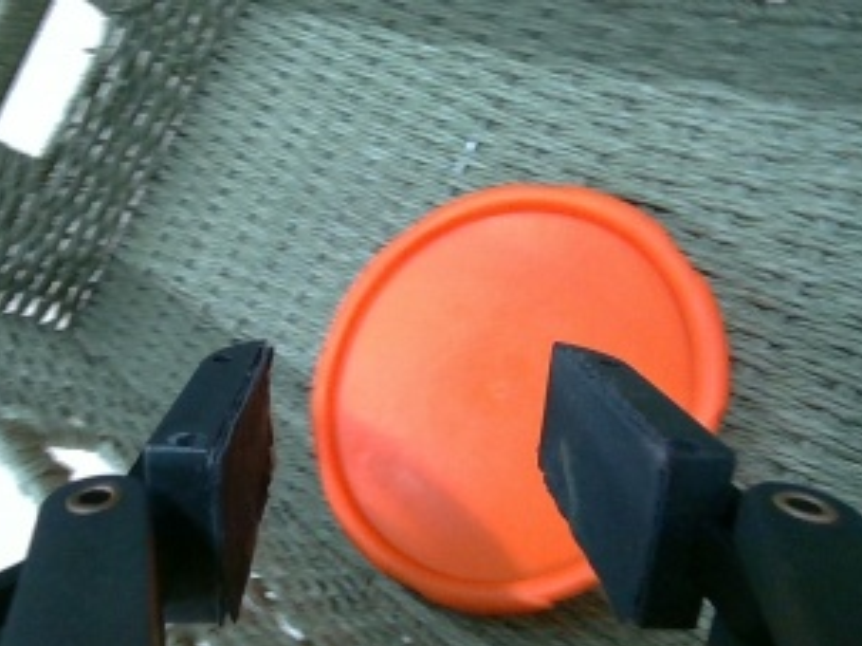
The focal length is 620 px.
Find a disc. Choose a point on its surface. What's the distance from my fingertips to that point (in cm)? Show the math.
Where the fingertips would meet: at (395, 377), depth: about 11.2 cm
Disc: at (522, 385), depth: about 21.5 cm
Forward = object depth - fingertip depth = 21.5 - 11.2 = 10.3 cm
Right of the fingertips: about 5.2 cm
Down from the fingertips: about 0.9 cm
Straight-line distance = sqrt(forward^2 + right^2 + down^2) = sqrt(10.3^2 + 5.2^2 + 0.9^2) = 11.6 cm
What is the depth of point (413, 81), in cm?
28.7
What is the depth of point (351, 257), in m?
0.284
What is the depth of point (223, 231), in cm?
32.8
